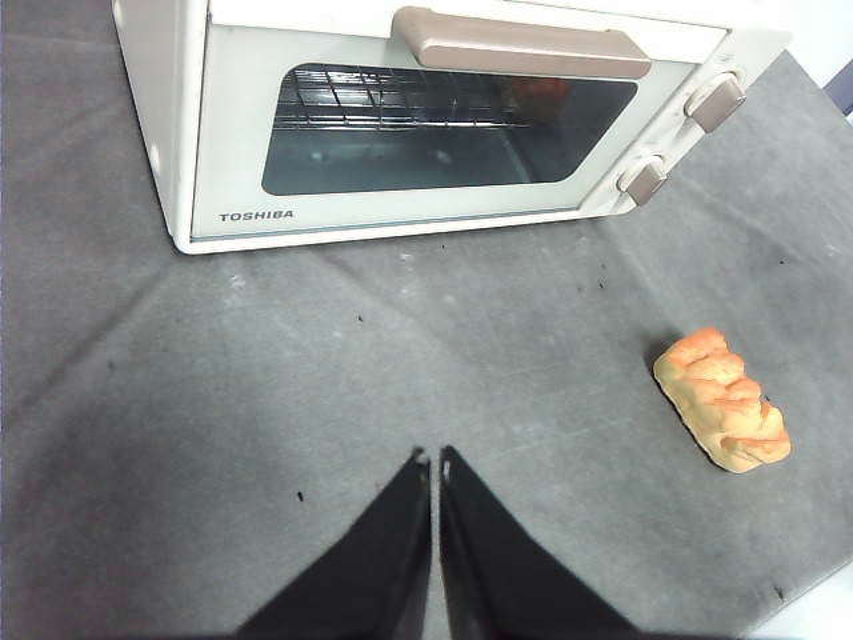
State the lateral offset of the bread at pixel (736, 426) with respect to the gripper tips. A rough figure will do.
Approximately 8 in right.
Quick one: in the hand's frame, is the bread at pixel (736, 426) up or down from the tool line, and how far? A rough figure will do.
Move the gripper 6 in down.
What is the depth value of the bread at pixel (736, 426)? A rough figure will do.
About 16 in from the camera.
